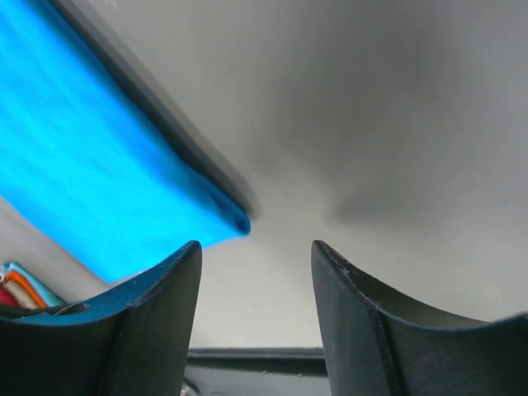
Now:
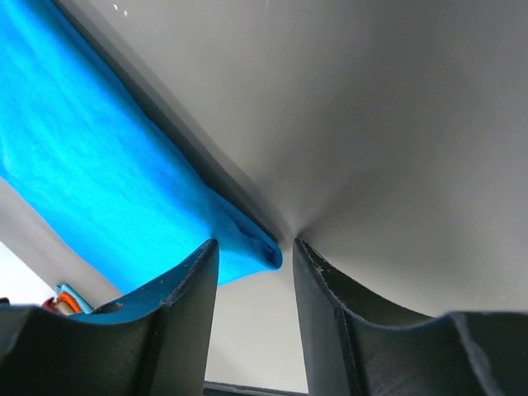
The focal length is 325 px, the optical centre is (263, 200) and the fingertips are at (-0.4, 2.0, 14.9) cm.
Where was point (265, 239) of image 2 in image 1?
[236, 210]
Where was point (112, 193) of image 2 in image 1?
[90, 168]
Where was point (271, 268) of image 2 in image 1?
[241, 234]
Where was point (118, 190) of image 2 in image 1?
[97, 166]
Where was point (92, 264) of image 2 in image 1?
[53, 237]
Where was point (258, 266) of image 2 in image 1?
[230, 233]
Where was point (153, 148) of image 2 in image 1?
[136, 127]
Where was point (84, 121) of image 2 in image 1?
[67, 101]
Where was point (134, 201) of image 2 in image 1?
[113, 176]
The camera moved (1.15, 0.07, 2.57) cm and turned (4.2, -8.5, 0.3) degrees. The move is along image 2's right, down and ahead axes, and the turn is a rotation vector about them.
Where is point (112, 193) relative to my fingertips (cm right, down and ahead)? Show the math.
Same point in image 1: (90, 168)
Lens distortion: small
Corrected for the turn = (90, 168) rotated by (-4.2, 8.5, -0.3) degrees = (148, 194)
Disparity in x = 148 - 112 = 36 px
Pixels from centre = 148 - 263 = -115 px
Depth = (focal length * move right - pixels from centre * move ahead) / disparity = (325 * 1.15 - (-115) * 2.57) / 36 = (373.75 - (-295.55)) / 36 = 669.3 / 36 = 18.6 cm
Right of the camera = (x - centre x) * depth / focal length = (112 - 263) * 18.6 / 325 = -8.6 cm
Down from the camera = (y - centre y) * depth / focal length = (193 - 200) * 18.6 / 325 = -0.4 cm
From the fingertips = (right, down, depth) - fingertips = (-8.6, -0.4, 18.6) - (-0.4, 2.0, 14.9) = (-8.2, -2.4, 3.7) cm
Would closing now pinch that exact spot? no
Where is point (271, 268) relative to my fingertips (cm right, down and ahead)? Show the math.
Same point in image 1: (241, 234)
Lens distortion: small
Corrected for the turn = (241, 234) rotated by (-4.2, 8.5, -0.3) degrees = (290, 258)
Disparity in x = 290 - 271 = 19 px
Pixels from centre = 290 - 263 = 27 px
Depth = (focal length * move right - pixels from centre * move ahead) / disparity = (325 * 1.15 - 27 * 2.57) / 19 = (373.75 - 69.39) / 19 = 304.36 / 19 = 16.0 cm
Right of the camera = (x - centre x) * depth / focal length = (271 - 263) * 16.0 / 325 = 0.4 cm
Down from the camera = (y - centre y) * depth / focal length = (268 - 200) * 16.0 / 325 = 3.3 cm
From the fingertips = (right, down, depth) - fingertips = (0.4, 3.3, 16.0) - (-0.4, 2.0, 14.9) = (0.8, 1.3, 1.1) cm
Would closing now pinch that exact spot? maybe
